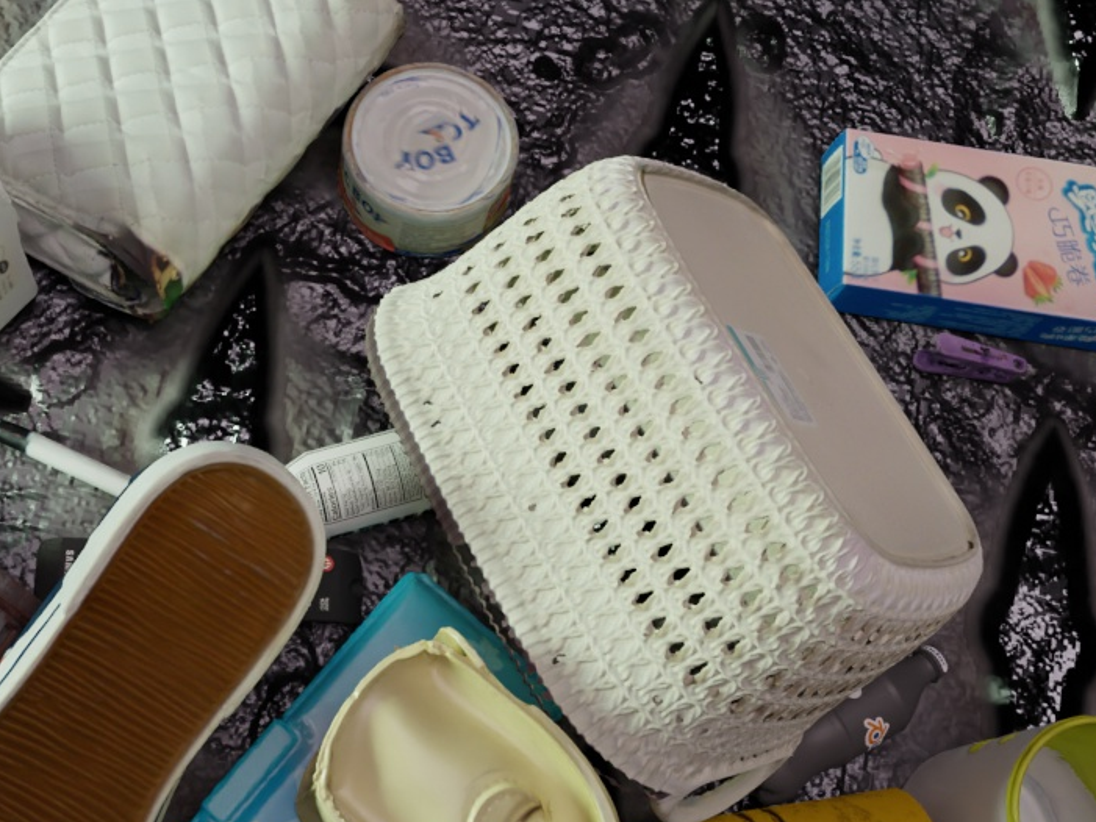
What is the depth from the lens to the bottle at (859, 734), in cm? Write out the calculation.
Edge pixels: (752, 801), (946, 661)
Real span across the line of sight ≈ 10.7 cm
Span in pixels = √((946 − 752)² + (801 − 661)²) = 239 px
Focal length ≈ 1430 px
Depth = focal length × real span ÷ span in pixels = 1430 × 10.7 ÷ 239 = 64.0 cm
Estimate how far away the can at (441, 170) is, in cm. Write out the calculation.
Edge pixels: (430, 63), (430, 256)
Real span across the line of sight ≈ 9.4 cm
Span in pixels = 256 − 63 = 193 px
Depth = focal length × real span ÷ span in pixels = 1430 × 9.4 ÷ 193 = 69.6 cm
